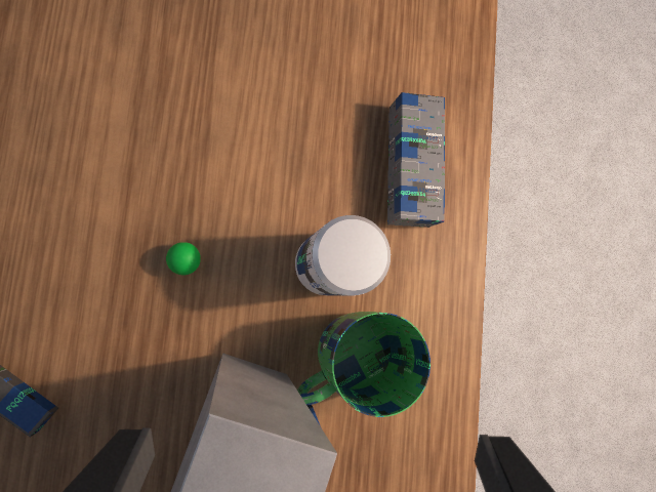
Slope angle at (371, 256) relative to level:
0 deg
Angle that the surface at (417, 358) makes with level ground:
89 deg
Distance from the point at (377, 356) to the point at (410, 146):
22.3 centimetres
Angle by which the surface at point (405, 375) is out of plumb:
2 deg
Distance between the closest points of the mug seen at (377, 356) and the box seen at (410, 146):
9.8 centimetres
